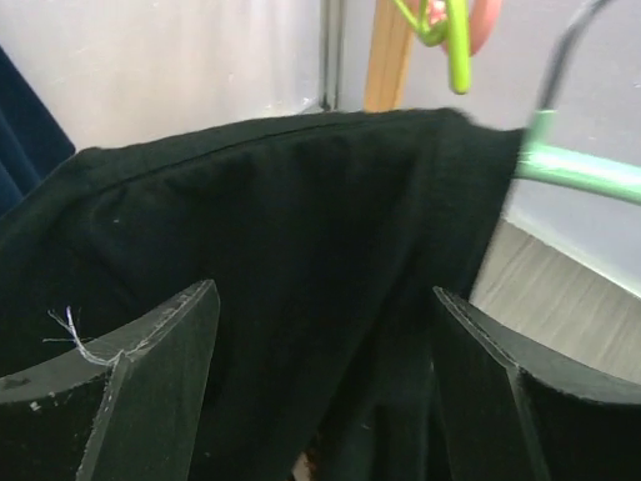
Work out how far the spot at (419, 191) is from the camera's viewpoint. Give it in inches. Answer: 5.0 in
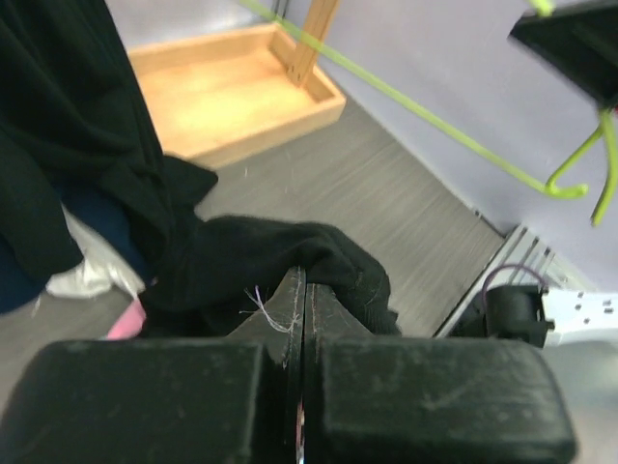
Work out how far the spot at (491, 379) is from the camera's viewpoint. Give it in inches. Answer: 1.3 in
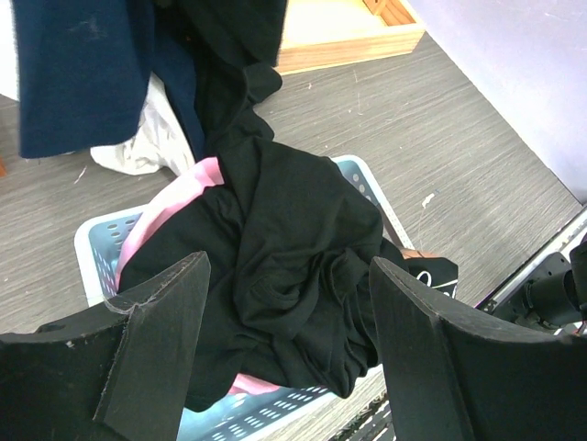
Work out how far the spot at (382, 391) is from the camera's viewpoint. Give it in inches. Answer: 15.3 in
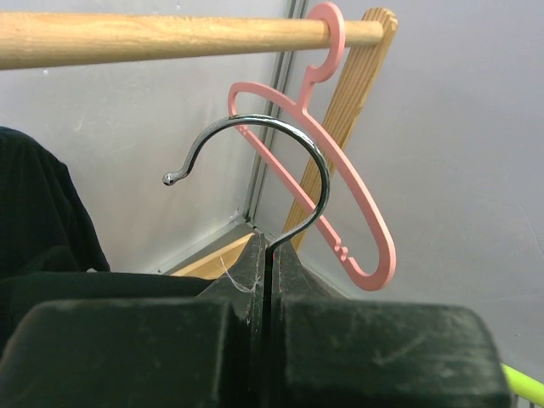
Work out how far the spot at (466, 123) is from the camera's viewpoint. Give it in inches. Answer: 22.0 in
